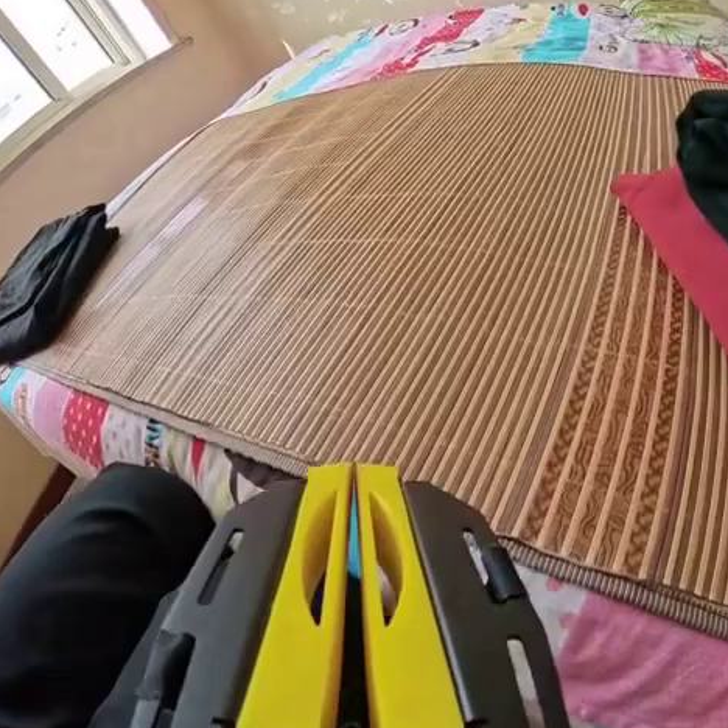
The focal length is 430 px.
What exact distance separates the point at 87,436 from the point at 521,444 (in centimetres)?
49.9

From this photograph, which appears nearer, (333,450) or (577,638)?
(577,638)

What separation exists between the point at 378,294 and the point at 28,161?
1.687 meters

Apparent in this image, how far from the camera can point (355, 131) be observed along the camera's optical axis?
2.446ft

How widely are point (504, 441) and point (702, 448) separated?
0.128 m

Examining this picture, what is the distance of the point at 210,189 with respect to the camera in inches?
32.49

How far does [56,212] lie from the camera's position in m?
1.390

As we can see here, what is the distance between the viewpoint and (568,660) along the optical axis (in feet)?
0.588

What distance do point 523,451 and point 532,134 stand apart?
0.502m

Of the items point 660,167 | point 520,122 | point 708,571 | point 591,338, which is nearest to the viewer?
point 708,571

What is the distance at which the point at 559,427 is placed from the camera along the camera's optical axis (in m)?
0.259

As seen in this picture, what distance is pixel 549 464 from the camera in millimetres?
244

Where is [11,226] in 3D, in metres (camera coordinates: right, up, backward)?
(-1.248, 0.592, -1.261)

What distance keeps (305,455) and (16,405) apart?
0.668m

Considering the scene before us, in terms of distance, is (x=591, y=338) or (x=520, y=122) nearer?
(x=591, y=338)

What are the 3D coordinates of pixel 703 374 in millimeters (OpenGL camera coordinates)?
(233, 8, -250)

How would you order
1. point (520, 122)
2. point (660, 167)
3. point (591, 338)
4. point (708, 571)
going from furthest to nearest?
point (520, 122) > point (660, 167) > point (591, 338) > point (708, 571)

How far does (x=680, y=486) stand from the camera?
20.8cm

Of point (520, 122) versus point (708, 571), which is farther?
point (520, 122)

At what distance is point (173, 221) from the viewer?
790 millimetres

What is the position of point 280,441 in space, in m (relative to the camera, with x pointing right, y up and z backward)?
(-0.064, -0.058, -0.325)

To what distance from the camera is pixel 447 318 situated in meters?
0.356

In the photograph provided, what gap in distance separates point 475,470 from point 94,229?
0.947 m
